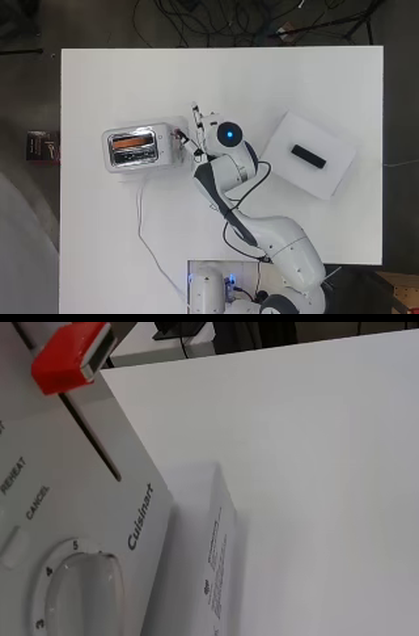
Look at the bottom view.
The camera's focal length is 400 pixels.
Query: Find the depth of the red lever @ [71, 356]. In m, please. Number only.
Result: 0.139
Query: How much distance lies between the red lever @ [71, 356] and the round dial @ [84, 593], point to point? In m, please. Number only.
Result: 0.086
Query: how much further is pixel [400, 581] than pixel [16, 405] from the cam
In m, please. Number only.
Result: 0.104
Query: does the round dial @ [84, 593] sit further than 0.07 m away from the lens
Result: Yes
